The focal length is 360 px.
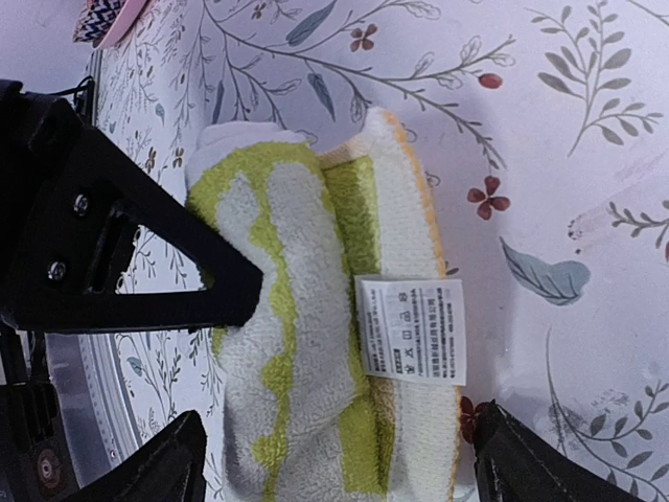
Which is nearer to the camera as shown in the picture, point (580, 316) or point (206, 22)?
point (580, 316)

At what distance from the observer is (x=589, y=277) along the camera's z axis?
0.263 ft

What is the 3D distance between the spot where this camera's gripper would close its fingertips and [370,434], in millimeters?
17

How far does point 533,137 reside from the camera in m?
0.090

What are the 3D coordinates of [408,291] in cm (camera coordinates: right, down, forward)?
(2.0, 1.2, 9.5)

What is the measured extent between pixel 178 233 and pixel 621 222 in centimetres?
12.5

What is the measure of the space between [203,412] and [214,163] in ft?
0.497

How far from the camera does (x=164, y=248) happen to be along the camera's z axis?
0.211 m

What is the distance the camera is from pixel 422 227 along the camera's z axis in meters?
0.094

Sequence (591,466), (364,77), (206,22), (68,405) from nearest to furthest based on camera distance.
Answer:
(591,466) → (364,77) → (206,22) → (68,405)

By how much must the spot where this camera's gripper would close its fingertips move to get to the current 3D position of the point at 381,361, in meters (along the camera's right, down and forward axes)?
(0.012, -0.018, 0.010)

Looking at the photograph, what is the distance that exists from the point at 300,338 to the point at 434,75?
0.095m

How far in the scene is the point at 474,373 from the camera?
0.098 m

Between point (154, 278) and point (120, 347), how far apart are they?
0.101 meters

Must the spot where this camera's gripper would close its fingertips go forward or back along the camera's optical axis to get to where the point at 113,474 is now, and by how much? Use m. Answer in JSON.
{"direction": "back", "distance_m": 0.037}

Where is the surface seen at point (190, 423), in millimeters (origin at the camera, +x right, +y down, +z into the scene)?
(-41, 49, 86)

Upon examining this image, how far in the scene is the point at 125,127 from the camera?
28.0cm

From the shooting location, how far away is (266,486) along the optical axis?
0.087 meters

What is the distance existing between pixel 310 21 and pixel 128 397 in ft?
1.021

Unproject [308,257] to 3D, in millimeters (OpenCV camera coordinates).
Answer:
(-8, 3, 99)

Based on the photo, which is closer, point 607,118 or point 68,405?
point 607,118

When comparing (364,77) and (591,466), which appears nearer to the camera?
(591,466)

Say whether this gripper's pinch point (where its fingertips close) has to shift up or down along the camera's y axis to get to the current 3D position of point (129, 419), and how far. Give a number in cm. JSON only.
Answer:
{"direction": "down", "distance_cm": 10.1}

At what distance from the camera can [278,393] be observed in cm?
9.1

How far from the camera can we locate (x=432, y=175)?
110 mm

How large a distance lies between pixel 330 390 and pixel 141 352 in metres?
0.200

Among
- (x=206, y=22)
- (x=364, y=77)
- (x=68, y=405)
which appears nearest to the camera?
(x=364, y=77)
